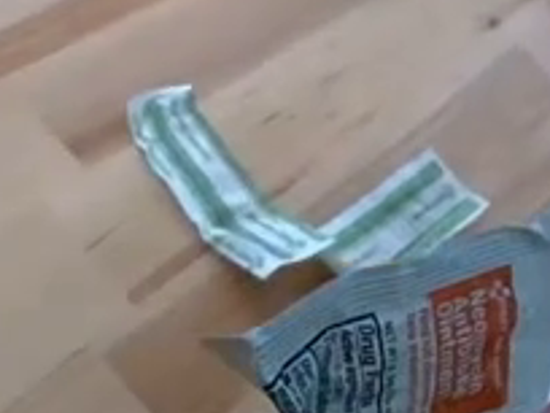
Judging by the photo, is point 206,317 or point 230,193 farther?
point 230,193

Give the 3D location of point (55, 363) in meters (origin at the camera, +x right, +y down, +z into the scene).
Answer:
(-0.065, 0.046, 0.250)

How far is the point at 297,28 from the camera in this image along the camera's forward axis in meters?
0.385

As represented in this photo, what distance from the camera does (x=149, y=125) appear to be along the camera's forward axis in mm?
317

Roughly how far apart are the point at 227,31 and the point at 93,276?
136 mm

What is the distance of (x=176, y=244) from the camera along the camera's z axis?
0.964ft

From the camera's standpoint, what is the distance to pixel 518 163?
40.1 centimetres

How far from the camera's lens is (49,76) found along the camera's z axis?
0.311 metres

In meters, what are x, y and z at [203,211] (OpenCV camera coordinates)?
(-0.025, 0.002, 0.306)

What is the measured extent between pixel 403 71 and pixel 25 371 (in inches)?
8.99

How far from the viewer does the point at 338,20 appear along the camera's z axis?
40.1 centimetres

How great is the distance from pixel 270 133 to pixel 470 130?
10.4 centimetres

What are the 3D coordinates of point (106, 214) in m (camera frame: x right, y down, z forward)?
(-0.056, 0.003, 0.288)

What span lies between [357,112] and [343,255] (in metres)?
0.076

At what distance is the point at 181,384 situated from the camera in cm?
26.5

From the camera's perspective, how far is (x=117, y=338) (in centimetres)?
26.4

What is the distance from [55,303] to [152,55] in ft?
0.384

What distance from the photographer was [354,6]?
1.351ft

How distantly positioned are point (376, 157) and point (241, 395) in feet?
0.426

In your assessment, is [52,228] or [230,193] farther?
[230,193]
